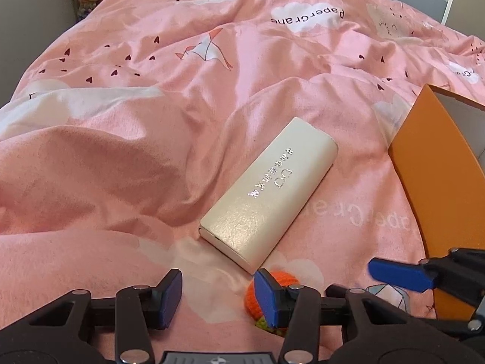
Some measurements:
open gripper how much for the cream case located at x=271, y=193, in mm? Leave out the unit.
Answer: 60
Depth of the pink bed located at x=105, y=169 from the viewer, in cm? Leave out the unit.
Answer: 19.7
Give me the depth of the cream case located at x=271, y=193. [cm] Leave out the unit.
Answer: 23.2
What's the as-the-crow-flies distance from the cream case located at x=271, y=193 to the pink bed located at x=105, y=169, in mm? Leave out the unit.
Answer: 136
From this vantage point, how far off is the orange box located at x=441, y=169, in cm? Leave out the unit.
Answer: 21.3
